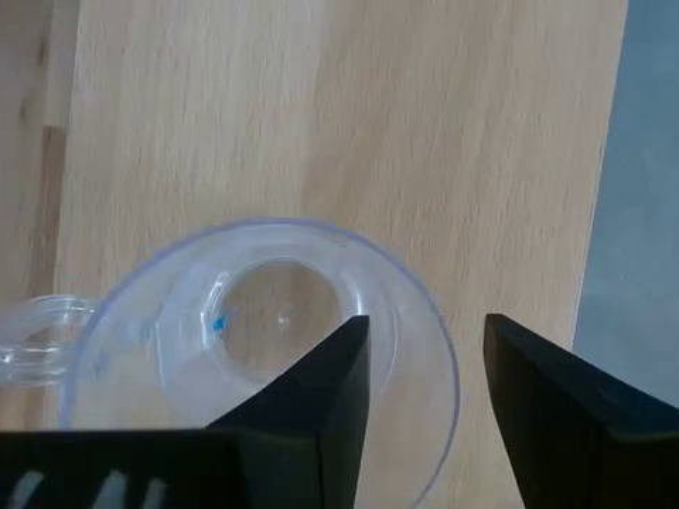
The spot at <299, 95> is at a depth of 0.164 m.
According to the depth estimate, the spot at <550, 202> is 0.181 m from the camera.
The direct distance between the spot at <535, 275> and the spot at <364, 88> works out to 0.102 m.
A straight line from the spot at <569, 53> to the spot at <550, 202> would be 0.060 m long.
